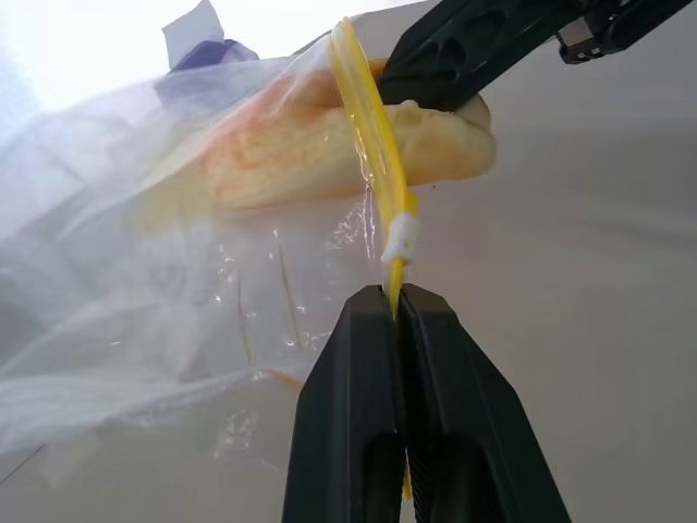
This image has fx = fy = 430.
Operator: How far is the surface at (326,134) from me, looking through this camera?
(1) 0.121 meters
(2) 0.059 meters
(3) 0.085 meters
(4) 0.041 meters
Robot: (1)
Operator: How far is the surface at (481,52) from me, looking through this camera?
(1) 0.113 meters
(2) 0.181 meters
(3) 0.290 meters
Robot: (1)
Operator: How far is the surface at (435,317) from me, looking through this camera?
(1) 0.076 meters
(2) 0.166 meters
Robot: (1)
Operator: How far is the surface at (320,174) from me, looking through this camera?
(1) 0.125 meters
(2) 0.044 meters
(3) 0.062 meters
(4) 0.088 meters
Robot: (1)
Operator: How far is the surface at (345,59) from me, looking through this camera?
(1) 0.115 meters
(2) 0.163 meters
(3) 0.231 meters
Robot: (1)
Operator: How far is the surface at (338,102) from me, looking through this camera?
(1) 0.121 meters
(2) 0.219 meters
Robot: (1)
